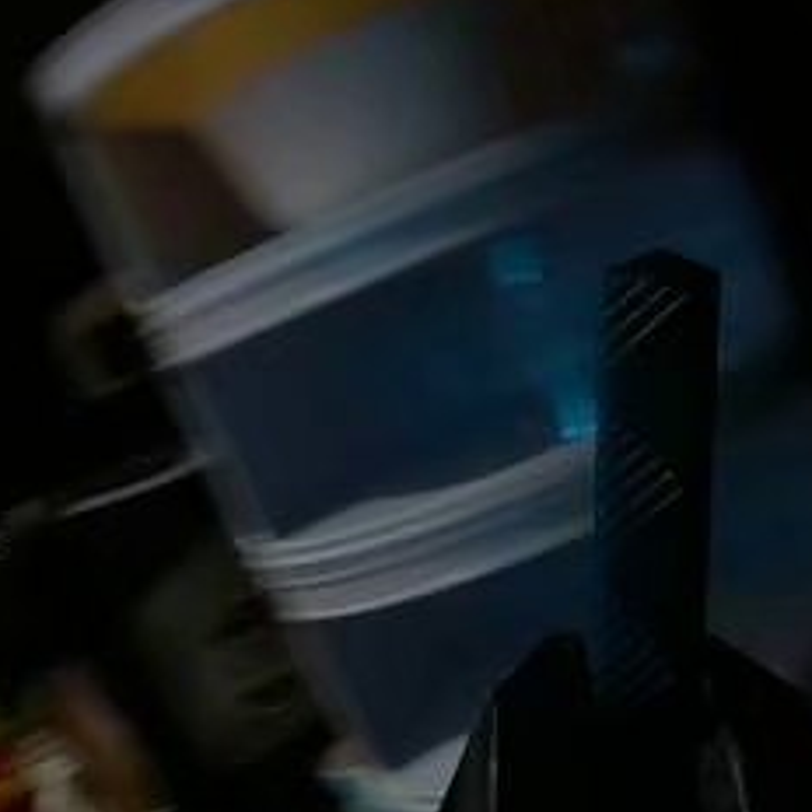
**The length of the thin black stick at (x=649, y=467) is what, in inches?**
Somewhere around 1.2 in.

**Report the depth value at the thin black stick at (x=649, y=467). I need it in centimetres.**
Depth: 9.4 cm.

